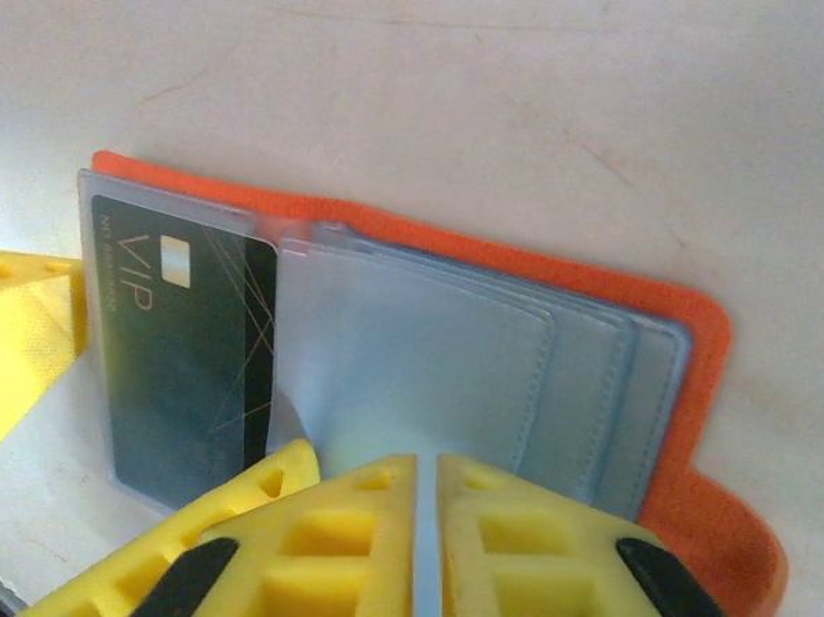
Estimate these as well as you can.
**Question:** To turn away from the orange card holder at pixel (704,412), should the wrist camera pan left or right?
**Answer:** left

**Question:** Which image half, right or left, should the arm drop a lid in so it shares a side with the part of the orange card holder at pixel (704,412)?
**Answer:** right

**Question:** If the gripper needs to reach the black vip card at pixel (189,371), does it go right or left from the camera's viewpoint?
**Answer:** left

